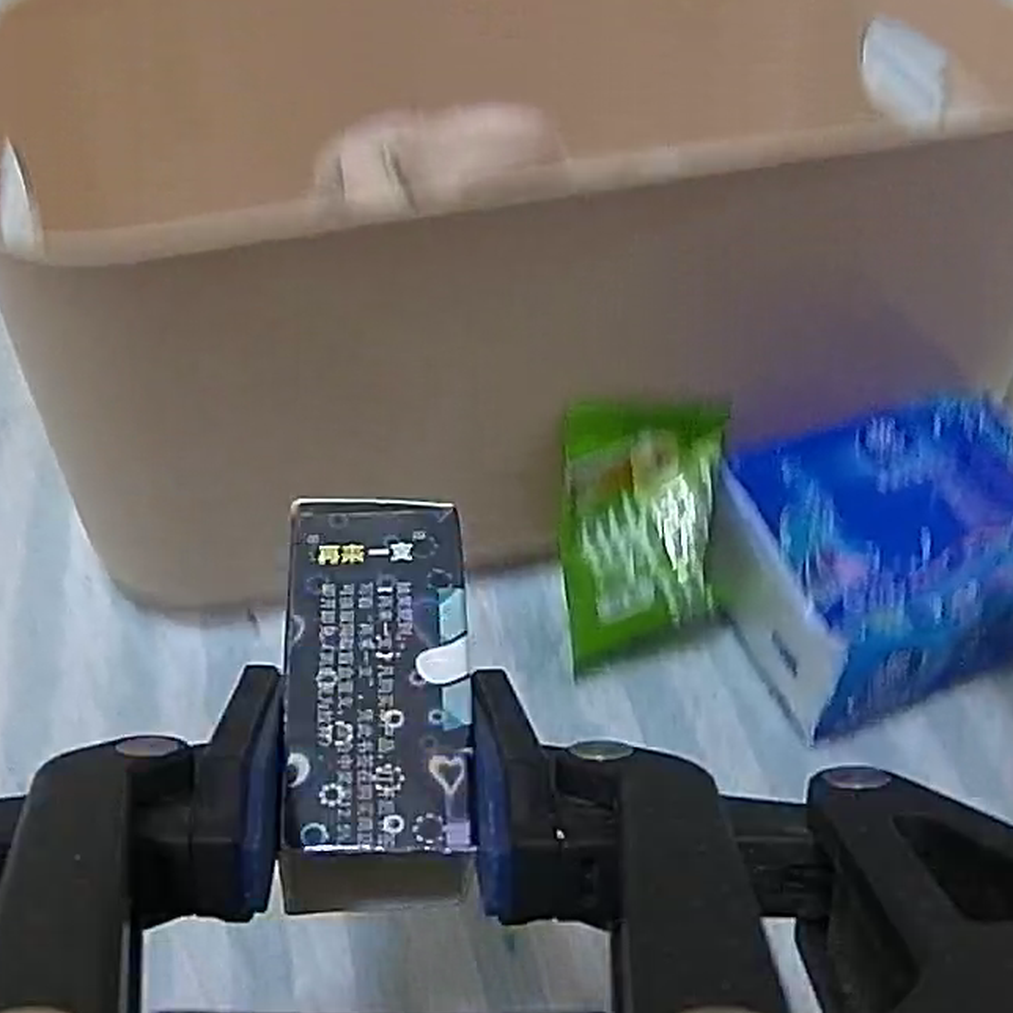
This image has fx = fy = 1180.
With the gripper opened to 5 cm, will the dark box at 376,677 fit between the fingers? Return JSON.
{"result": true}
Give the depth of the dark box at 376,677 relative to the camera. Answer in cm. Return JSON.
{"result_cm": 13.7}
